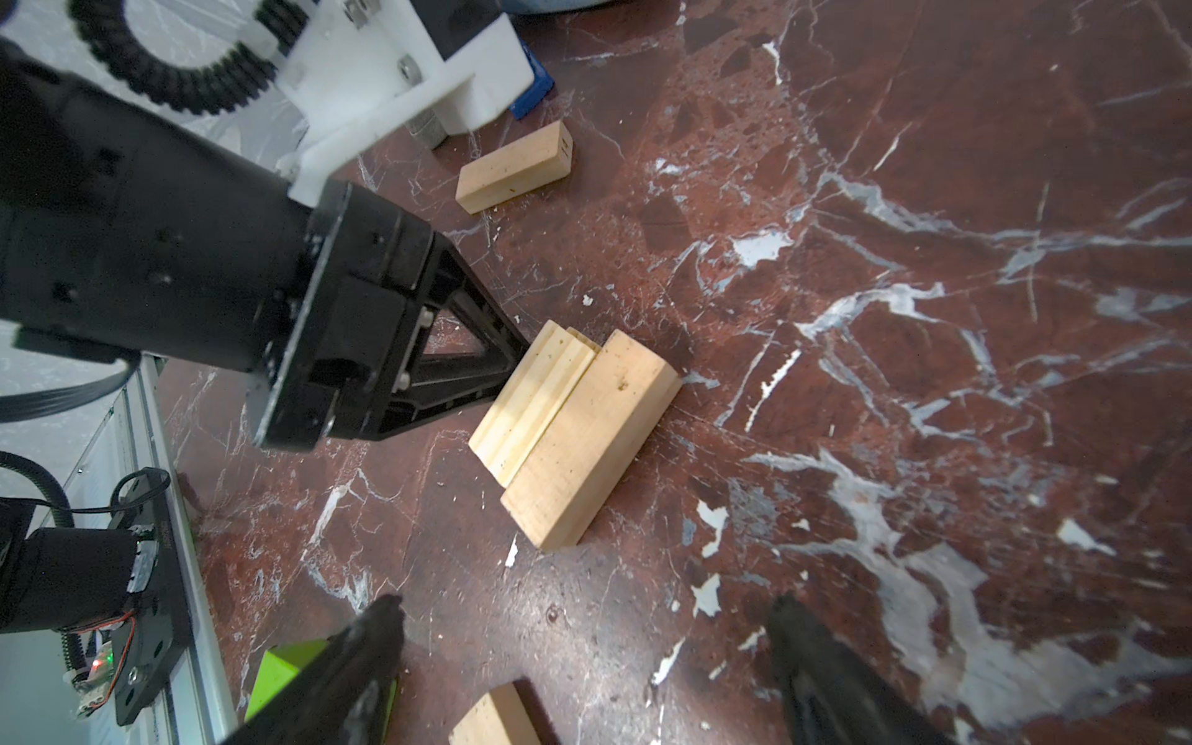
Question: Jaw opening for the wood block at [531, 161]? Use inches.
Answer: Around 1.1 inches, I'd say.

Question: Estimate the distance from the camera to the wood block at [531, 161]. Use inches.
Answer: Estimated at 9.3 inches.

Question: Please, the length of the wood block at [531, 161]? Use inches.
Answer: around 3.1 inches

